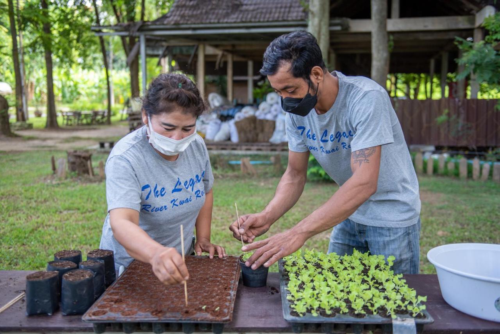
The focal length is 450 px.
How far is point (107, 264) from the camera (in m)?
2.197
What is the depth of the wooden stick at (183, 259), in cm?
185.7
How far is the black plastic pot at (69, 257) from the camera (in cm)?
222.1
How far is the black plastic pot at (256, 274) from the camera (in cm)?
219.1
